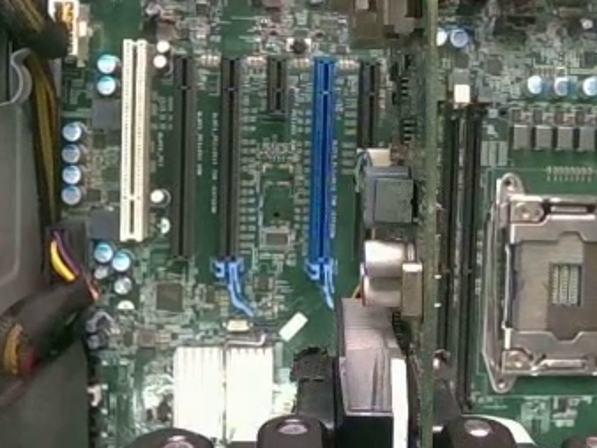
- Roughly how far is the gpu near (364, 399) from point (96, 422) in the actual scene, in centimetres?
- 23.4 cm or so.
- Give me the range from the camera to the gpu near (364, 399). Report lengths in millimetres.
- It's about 121 mm away.
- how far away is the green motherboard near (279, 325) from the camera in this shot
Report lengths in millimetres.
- 320 mm or so.
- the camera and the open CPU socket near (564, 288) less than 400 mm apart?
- yes
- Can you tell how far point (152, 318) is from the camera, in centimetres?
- Somewhere near 31.8 cm.
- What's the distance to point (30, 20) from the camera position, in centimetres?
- The camera is 23.8 cm from point (30, 20).
